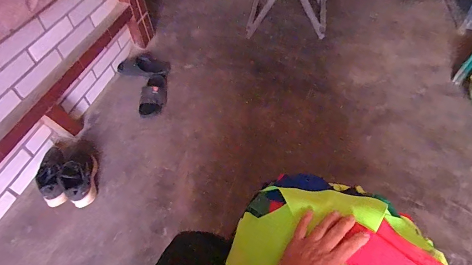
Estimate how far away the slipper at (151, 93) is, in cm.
139.1
